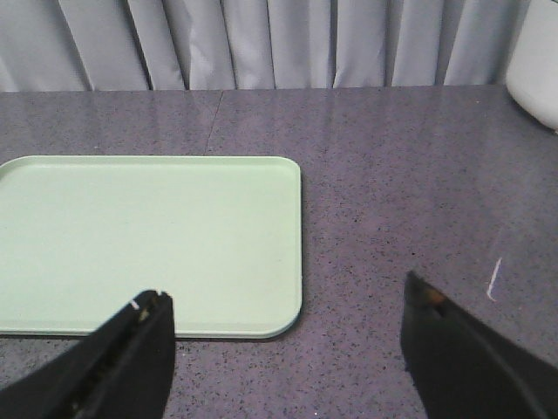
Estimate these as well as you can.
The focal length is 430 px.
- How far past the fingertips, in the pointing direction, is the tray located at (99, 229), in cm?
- ~31.6 centimetres
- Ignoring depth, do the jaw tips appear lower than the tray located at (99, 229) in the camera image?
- yes
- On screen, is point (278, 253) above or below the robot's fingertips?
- above
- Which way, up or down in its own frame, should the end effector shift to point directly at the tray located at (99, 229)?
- down
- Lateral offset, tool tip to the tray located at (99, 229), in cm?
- left by 19.1 centimetres
